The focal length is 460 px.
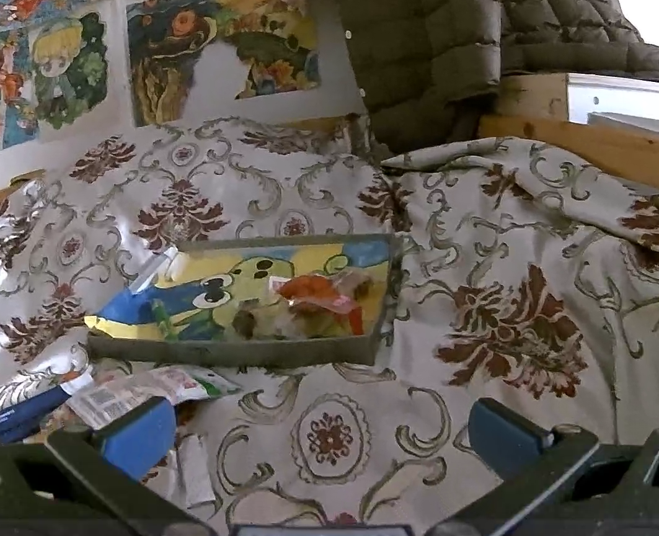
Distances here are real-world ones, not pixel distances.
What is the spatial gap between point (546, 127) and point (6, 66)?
1416 millimetres

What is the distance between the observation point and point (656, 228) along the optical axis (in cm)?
34.1

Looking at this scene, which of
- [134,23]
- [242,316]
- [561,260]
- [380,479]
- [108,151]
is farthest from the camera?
[134,23]

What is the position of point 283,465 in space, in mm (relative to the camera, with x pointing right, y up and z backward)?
(-34, -146, -318)

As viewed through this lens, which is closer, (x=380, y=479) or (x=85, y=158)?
(x=380, y=479)

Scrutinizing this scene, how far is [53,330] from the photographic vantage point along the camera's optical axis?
56.6cm

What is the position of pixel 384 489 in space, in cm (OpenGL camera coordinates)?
(3.8, -15.1, -28.7)

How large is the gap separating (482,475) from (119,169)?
0.851m

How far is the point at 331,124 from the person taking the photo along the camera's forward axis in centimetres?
117.7

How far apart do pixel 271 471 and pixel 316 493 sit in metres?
0.043

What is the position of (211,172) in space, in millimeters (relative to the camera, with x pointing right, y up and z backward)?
(-219, 180, -826)

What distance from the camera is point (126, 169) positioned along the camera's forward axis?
0.845m

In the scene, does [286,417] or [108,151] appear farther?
[108,151]

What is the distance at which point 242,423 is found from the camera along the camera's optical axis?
366mm

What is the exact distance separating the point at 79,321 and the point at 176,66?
856 millimetres

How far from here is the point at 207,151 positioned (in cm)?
86.5

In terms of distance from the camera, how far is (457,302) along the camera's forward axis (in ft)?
1.522

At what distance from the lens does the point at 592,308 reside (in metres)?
0.336

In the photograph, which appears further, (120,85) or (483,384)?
(120,85)

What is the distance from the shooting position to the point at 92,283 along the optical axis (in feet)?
2.143

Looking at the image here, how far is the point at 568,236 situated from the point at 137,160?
0.787 m

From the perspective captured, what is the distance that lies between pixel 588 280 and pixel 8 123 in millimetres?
1474

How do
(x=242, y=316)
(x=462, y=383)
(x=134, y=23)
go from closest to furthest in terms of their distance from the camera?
(x=462, y=383), (x=242, y=316), (x=134, y=23)
